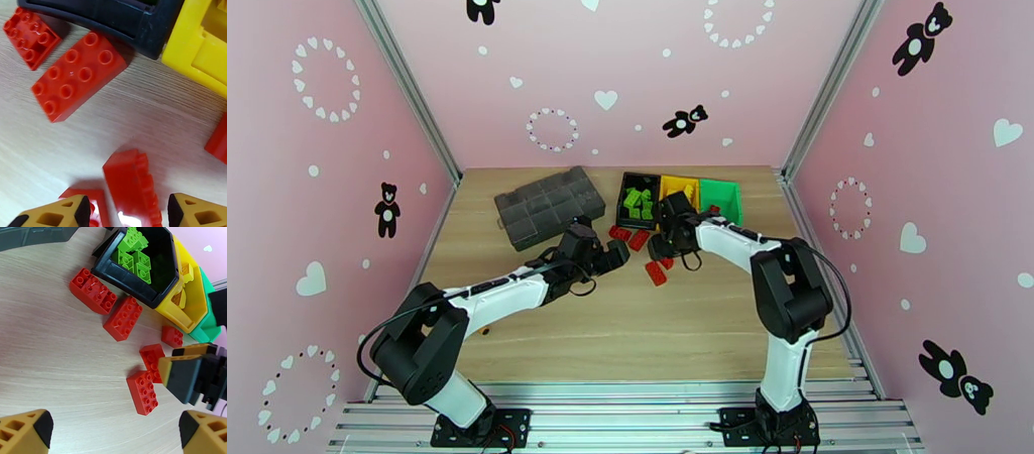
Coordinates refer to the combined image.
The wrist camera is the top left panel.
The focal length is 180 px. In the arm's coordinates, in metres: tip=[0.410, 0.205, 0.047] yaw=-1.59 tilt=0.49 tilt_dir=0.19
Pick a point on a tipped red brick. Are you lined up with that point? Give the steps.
Tipped red brick: pixel (129, 185)
Spot straight below the gripper: (131, 196)
Gap right in the image ~ -0.001 m
Gap up in the image ~ 0.007 m
Image right, in the arm's axes = (cos(yaw), sin(yaw)) = (cos(-1.59), sin(-1.59)) = (-0.019, -1.000)
Image up, in the arm's axes = (-sin(yaw), cos(yaw)) = (1.000, -0.019)
Move = gap right * image right + gap up * image up = -0.001 * (-0.019, -1.000) + 0.007 * (1.000, -0.019) = (0.007, 0.001) m
New position = tip + move = (0.410, 0.205) + (0.007, 0.001) = (0.417, 0.206) m
Length of the move = sqrt(0.007**2 + 0.001**2) = 0.007 m
Lined up (within 0.02 m)? 0.007 < 0.02, so yes
